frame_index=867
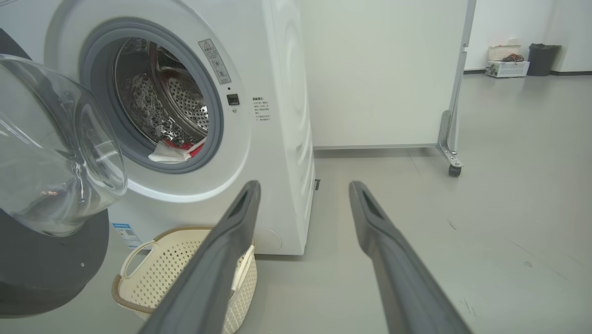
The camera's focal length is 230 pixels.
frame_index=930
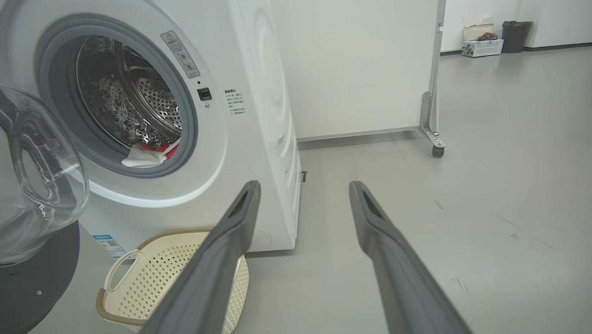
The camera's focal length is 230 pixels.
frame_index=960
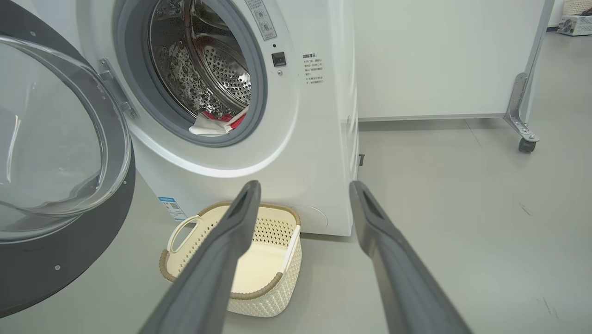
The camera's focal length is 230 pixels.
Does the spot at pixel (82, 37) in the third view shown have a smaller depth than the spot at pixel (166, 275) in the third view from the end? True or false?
true
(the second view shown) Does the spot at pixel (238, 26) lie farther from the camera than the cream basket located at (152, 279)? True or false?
false
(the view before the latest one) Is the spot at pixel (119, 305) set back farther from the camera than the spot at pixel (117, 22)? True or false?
true
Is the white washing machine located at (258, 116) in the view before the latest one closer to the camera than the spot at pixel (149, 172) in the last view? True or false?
true
